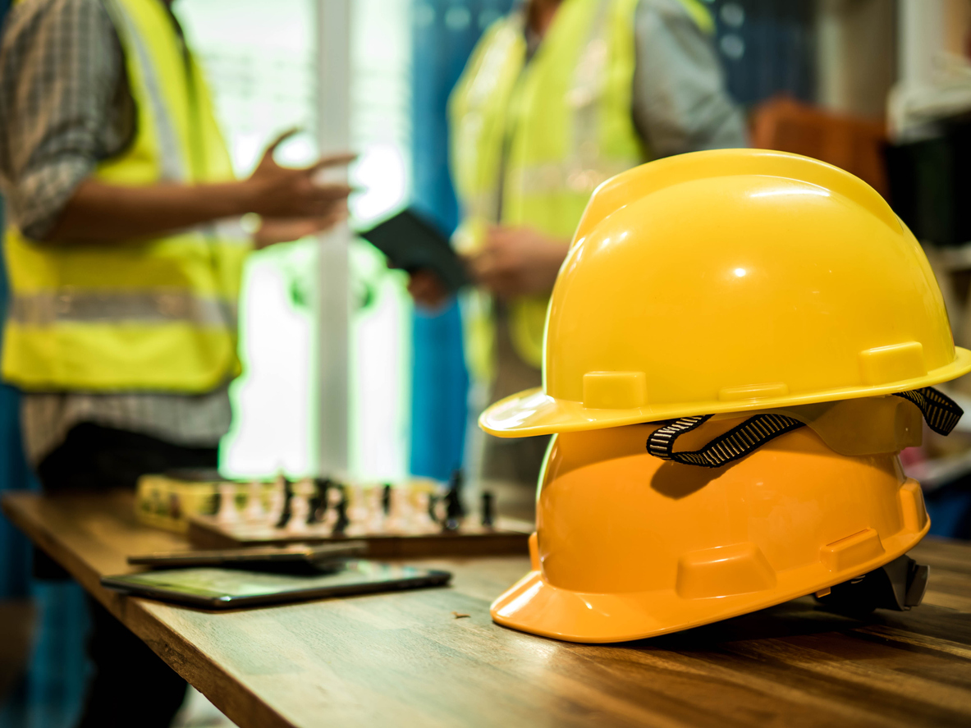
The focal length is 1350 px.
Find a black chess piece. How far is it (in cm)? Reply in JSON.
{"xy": [455, 502], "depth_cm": 124.9}
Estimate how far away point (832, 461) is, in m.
0.859
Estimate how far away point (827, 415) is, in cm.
86.0
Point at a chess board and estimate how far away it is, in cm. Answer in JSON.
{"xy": [377, 542], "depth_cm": 118.6}
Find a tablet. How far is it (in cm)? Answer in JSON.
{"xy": [270, 585], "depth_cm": 99.1}
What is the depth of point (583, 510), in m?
0.885
